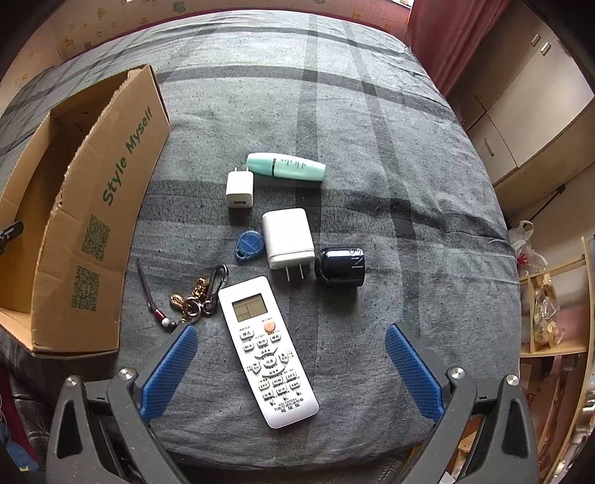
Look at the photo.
Query: Tell me the distance from the viewpoint to the black round jar at (340, 266). A rough figure will do. Say it as you would aloud.
Result: twenty centimetres
Query: Of the two, the blue key tag at (248, 242) and the grey checked blanket at (372, 186), which one is farther back?
Result: the grey checked blanket
Query: How far from the grey checked blanket at (372, 186) is the smaller white charger at (239, 190)? A rough figure will do. Say it as you would aloud.
Result: sixteen centimetres
Query: what is distance of the white remote control at (270, 352) to the camera
A rough figure will do. Say it as you would aloud.
Result: eighteen centimetres
Query: Give an estimate of the distance between the large white plug charger at (288, 238) and the mint green tube at (286, 167). A rough figure will do. Say it as you would aloud.
Result: nine centimetres
